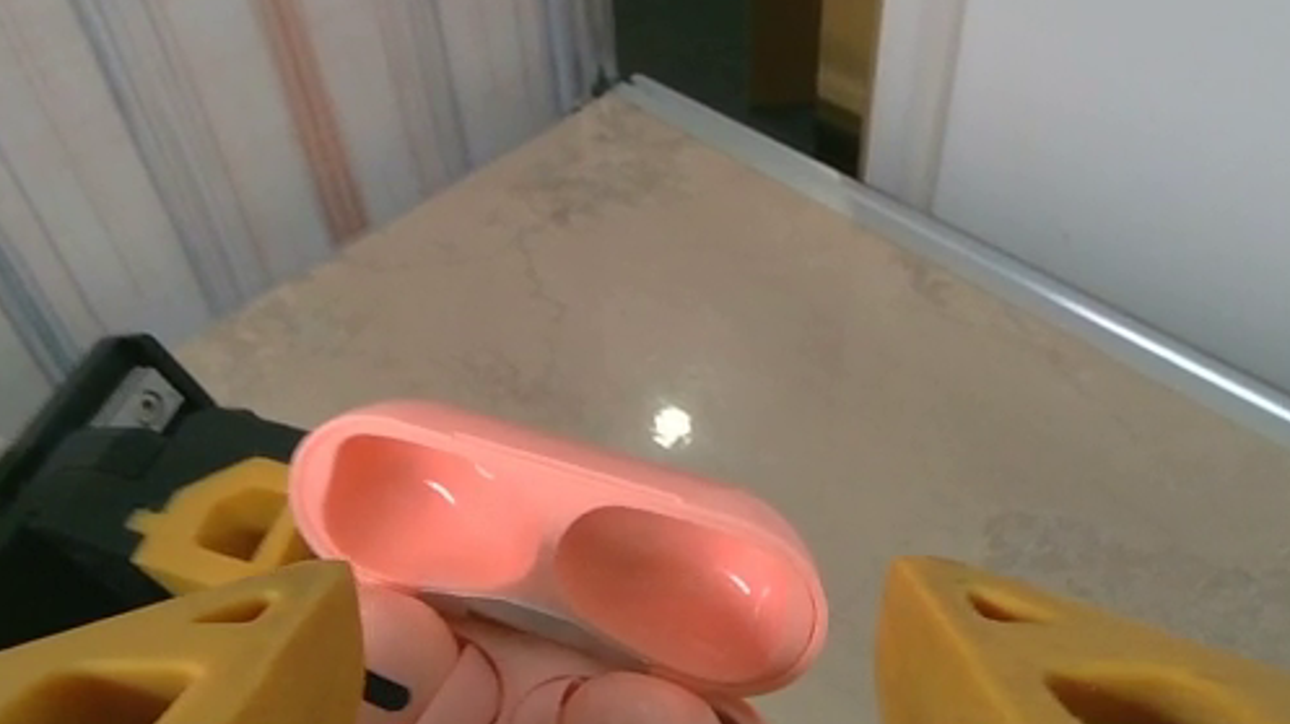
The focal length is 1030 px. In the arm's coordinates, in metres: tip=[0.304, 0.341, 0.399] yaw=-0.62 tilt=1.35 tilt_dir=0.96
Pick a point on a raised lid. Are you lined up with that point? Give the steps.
Raised lid: at (556, 548)
Where the gripper would land if lowered straight down: (631, 691)
Error right in the picture ≈ -0.008 m
Error up in the picture ≈ 0.014 m
Picture right, in the arm's axes = (cos(yaw), sin(yaw)) = (cos(-0.62), sin(-0.62)) = (0.814, -0.581)
Picture up, in the arm's axes = (-sin(yaw), cos(yaw)) = (0.581, 0.814)
Move = error right × picture right + error up × picture up = -0.008 × (0.814, -0.581) + 0.014 × (0.581, 0.814) = (0.002, 0.016) m
Goal = tip + move = (0.304, 0.341) + (0.002, 0.016) = (0.306, 0.357) m
Distance to move = √(0.002² + 0.016²) = 0.016 m
Lined up (within 0.02 m)? 0.016 < 0.02, so yes
